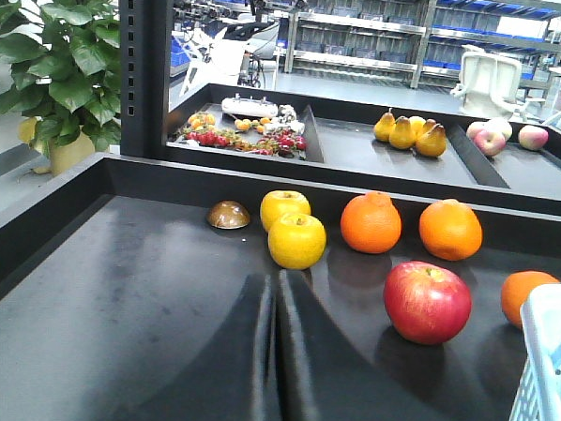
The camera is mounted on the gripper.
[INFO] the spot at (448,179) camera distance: 1.21 meters.
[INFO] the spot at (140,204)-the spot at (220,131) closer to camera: The spot at (140,204).
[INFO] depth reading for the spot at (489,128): 1.46 meters.
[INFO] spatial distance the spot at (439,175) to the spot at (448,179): 0.03 meters.
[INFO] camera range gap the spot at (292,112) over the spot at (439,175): 0.35 meters.
